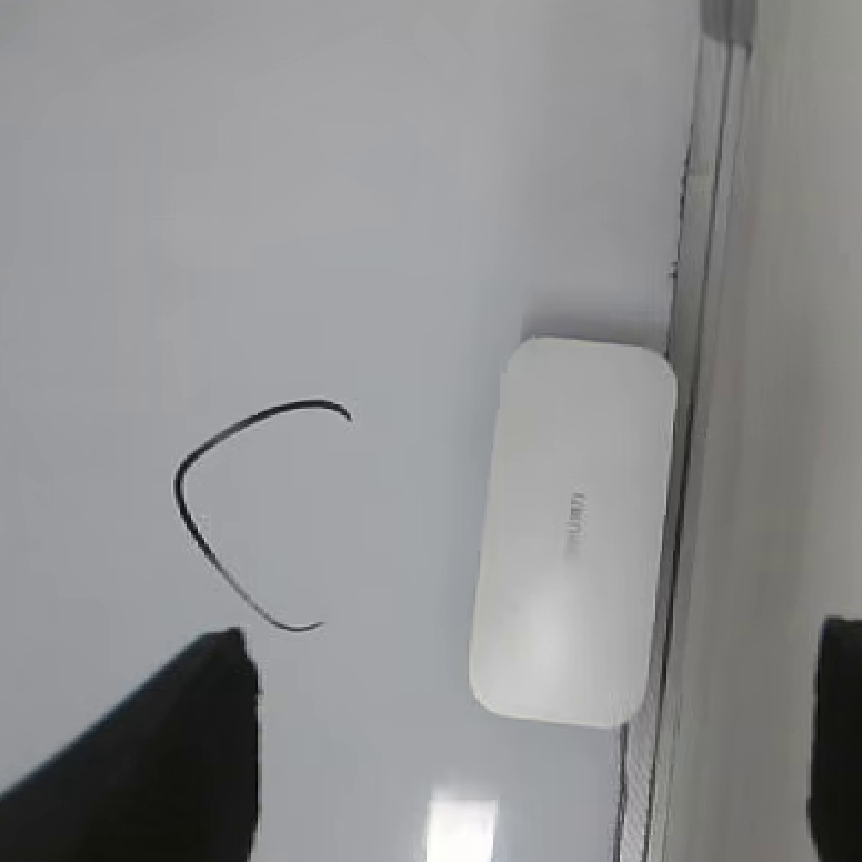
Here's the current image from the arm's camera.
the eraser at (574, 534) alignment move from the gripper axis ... 0.02 m right, then 0.11 m down
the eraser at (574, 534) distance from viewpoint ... 0.40 m
